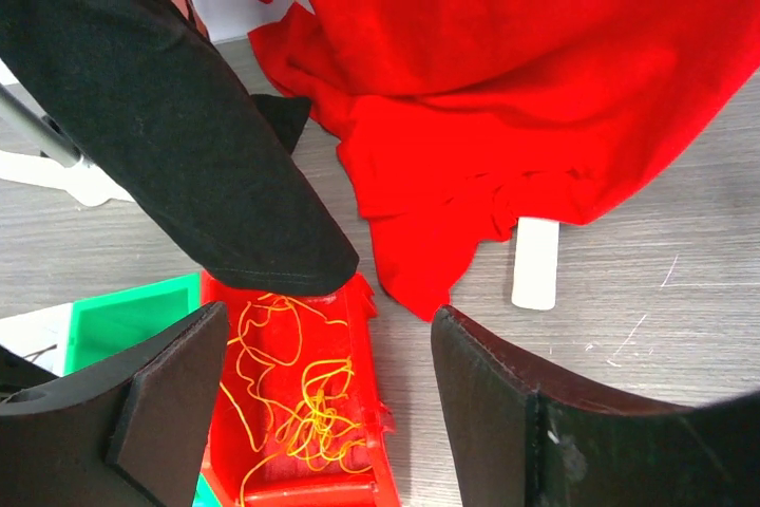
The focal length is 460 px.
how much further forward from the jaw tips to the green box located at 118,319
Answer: I'd say 4.9 inches.
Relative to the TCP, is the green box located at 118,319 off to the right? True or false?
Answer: false
